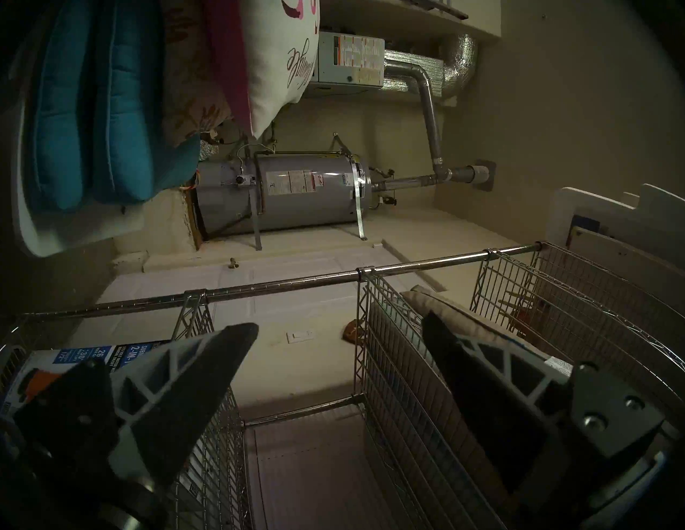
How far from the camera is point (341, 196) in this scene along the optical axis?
2.193 meters

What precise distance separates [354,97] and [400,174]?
934 mm

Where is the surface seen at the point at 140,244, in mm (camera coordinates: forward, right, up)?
(1692, -1432, 145)

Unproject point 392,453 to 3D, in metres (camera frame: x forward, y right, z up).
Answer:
(0.576, 0.118, -0.446)

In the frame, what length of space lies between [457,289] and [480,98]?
78.12 inches

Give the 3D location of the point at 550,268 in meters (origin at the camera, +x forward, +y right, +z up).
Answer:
(0.759, 0.661, -0.013)

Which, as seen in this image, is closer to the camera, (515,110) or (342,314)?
(342,314)

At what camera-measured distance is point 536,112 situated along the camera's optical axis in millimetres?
1742

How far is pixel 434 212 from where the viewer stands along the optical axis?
2.919m

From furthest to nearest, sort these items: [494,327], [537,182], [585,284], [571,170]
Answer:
[537,182], [571,170], [585,284], [494,327]

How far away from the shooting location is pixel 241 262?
1.794 meters

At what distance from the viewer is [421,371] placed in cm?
42.8

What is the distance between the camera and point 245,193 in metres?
1.901

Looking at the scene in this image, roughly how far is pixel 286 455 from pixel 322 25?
9.392 ft

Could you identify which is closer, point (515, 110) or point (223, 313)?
point (223, 313)

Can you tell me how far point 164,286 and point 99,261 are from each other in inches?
18.09

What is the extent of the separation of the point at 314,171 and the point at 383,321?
1.796 meters

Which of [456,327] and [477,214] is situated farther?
[477,214]

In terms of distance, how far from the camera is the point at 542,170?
5.945 ft

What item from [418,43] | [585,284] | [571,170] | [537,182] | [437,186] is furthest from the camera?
[437,186]

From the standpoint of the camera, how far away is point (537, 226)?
1936mm

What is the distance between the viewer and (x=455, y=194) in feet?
9.171

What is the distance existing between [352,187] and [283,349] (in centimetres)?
155.2
